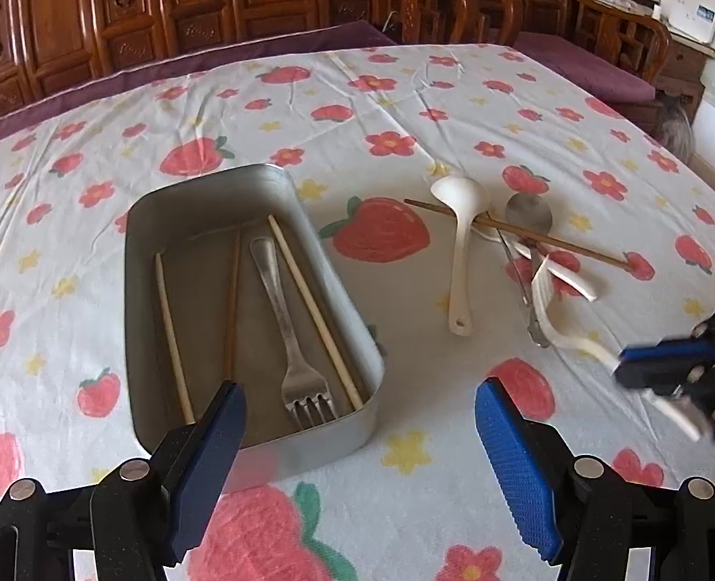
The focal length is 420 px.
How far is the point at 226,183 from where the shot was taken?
29.9cm

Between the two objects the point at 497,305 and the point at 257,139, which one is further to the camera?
the point at 257,139

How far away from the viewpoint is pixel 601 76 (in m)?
0.938

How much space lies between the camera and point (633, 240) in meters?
0.333

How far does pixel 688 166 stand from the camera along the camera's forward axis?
1395 millimetres

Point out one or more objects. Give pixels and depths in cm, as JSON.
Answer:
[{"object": "grey metal tray", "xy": [140, 253], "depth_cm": 27.0}, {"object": "wooden chopstick", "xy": [567, 246], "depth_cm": 31.2}, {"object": "steel spoon", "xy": [529, 216], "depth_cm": 32.5}, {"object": "cream ladle", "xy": [462, 253], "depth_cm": 30.6}, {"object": "white cloth", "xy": [363, 104], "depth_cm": 49.0}]

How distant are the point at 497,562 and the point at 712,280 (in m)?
0.342

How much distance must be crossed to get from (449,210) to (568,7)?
1.571m

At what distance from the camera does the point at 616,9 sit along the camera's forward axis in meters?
1.016

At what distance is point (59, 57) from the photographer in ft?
2.956

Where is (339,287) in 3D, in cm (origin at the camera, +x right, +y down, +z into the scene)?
(-1.0, -0.2, 22.3)

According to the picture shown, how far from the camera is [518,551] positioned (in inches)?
6.85

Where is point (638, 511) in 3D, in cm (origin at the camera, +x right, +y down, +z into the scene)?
(5.9, 4.7, 6.3)

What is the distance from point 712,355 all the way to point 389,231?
0.816ft

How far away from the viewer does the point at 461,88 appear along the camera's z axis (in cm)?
54.2

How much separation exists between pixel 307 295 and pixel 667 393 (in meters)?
0.226

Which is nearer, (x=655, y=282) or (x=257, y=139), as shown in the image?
(x=655, y=282)

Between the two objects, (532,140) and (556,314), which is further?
(532,140)
